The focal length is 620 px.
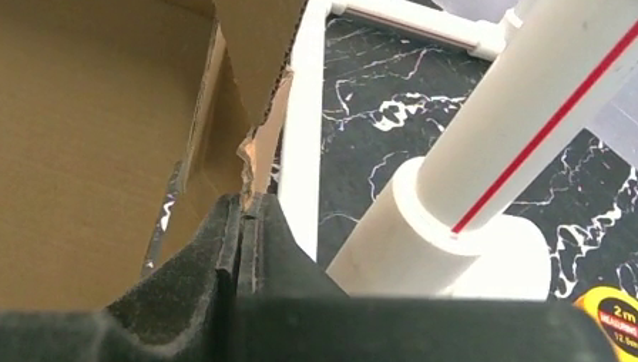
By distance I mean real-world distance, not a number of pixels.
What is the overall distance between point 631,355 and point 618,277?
8.6cm

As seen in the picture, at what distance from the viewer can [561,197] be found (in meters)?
0.491

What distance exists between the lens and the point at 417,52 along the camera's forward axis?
0.560 m

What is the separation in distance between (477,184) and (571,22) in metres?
0.047

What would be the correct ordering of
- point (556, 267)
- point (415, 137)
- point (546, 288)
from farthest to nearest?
point (415, 137) > point (556, 267) > point (546, 288)

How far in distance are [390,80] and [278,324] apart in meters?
0.496

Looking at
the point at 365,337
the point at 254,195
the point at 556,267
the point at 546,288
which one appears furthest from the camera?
the point at 556,267

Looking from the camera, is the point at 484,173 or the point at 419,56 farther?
the point at 419,56

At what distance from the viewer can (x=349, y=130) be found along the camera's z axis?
0.458m

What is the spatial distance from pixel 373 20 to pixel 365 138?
0.486 feet

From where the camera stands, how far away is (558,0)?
0.412 feet

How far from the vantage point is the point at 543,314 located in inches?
1.38

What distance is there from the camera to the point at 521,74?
0.136m

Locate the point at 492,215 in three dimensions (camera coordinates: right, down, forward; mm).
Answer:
(45, 9, 166)

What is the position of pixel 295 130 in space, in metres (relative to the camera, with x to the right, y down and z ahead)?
(-0.016, -0.034, 0.404)

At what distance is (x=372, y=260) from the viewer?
0.611ft

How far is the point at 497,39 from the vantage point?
56.6 cm

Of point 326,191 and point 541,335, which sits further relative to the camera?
point 326,191

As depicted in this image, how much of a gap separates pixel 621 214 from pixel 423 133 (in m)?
0.169

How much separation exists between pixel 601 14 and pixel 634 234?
1.386 feet

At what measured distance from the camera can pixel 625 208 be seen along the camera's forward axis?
51.0cm

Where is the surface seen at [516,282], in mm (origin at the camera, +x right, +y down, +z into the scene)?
(59, 30, 192)
